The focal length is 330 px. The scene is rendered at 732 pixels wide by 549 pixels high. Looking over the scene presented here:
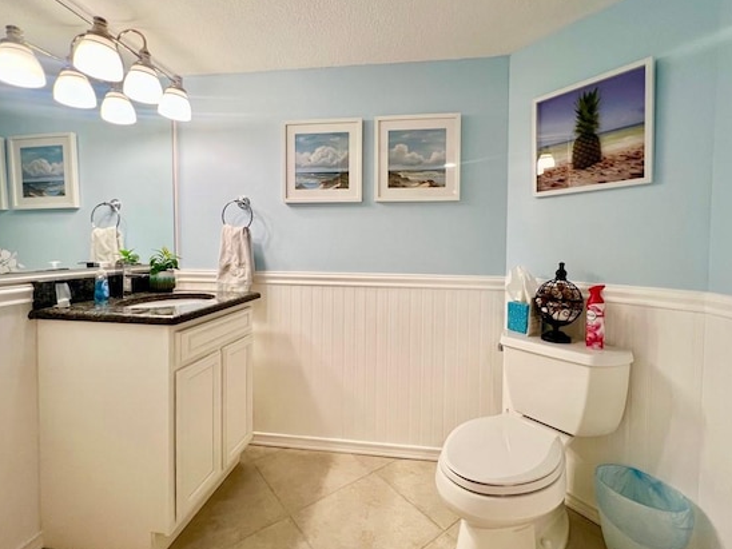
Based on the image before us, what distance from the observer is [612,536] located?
127 cm

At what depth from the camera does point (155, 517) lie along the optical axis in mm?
1261

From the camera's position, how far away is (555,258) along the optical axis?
5.20 ft

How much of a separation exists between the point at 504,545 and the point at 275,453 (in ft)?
4.25

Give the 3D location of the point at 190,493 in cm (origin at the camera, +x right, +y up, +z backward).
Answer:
(-68, -85, -135)

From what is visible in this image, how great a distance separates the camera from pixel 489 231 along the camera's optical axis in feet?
5.94

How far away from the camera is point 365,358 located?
6.36 feet

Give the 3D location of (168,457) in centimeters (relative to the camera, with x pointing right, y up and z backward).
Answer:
(-71, -65, -124)

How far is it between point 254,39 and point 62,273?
1.39 meters

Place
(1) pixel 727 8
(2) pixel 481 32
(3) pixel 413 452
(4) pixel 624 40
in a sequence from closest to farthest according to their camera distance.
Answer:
(1) pixel 727 8 < (4) pixel 624 40 < (2) pixel 481 32 < (3) pixel 413 452

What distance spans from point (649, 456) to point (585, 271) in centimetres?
76

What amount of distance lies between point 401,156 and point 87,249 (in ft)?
5.34

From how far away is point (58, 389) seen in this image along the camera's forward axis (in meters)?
1.29

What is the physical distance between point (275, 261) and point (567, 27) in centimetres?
190

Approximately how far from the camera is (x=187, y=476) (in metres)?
1.33

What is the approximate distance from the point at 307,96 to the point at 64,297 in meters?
1.52

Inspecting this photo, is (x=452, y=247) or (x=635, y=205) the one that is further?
(x=452, y=247)

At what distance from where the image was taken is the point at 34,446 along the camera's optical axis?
1318 mm

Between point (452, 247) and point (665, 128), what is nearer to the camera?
point (665, 128)

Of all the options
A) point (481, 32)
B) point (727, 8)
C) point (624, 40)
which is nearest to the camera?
point (727, 8)

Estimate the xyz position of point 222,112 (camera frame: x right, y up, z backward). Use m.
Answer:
(-0.86, 0.97, -1.95)

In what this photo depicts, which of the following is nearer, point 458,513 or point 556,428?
point 458,513

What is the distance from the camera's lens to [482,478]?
1.04m
